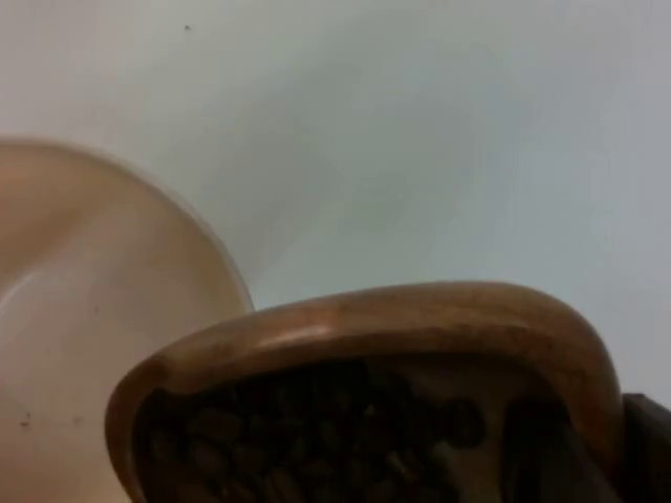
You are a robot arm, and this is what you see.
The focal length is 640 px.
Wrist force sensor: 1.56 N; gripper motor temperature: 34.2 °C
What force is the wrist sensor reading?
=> 1.56 N
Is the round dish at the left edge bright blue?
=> No, it's a pale cream or beige.
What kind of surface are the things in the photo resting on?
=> They are on a plain, smooth, pale surface.
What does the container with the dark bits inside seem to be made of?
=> It looks like glossy brown wood, or something finished to look like it.
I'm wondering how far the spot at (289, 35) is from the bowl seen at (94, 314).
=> 20cm.
